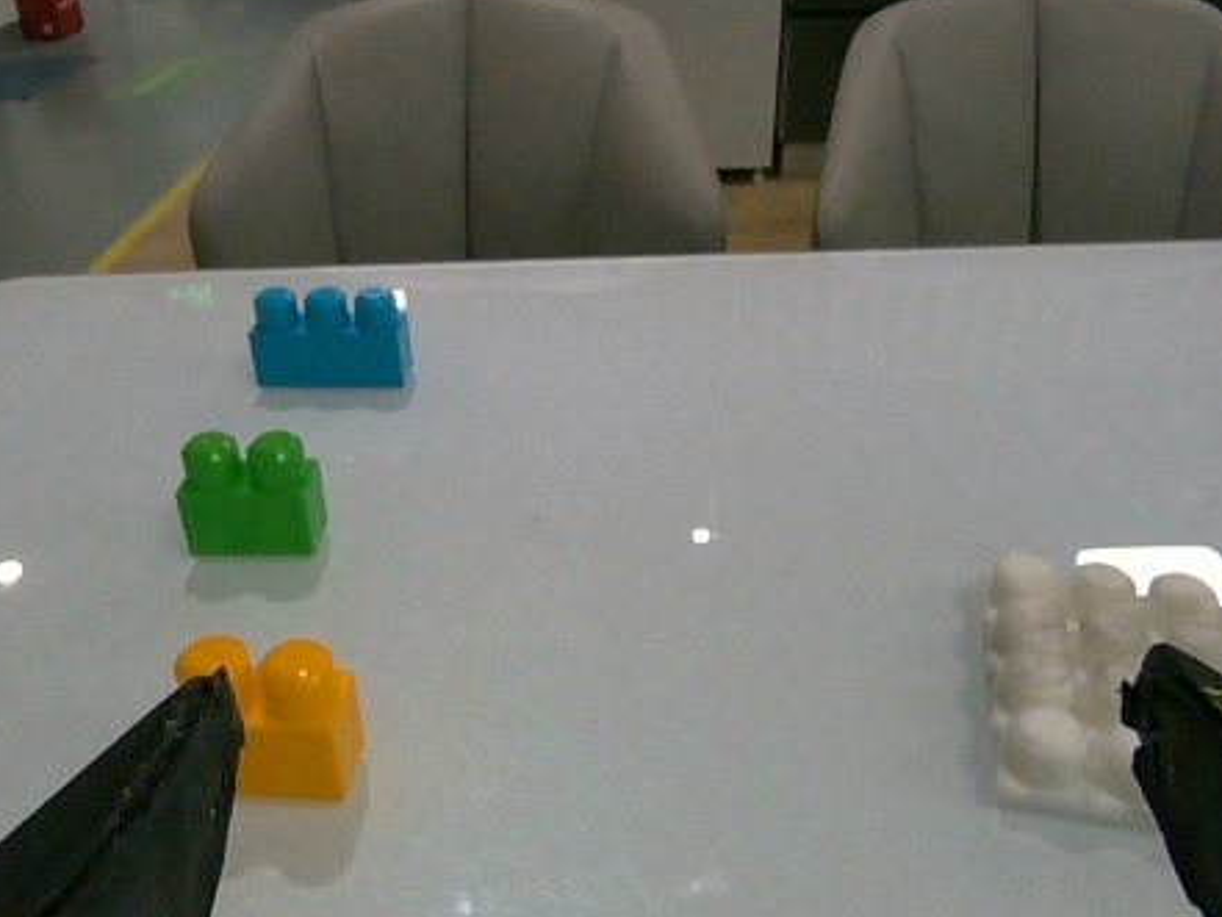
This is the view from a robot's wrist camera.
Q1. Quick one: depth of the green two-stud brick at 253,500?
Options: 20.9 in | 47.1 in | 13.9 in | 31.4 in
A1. 20.9 in

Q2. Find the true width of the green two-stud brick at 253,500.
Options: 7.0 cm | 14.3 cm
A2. 7.0 cm

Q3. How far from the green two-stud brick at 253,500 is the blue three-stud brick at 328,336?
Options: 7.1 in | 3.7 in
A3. 7.1 in

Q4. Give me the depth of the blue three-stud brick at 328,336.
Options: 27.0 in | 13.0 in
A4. 27.0 in

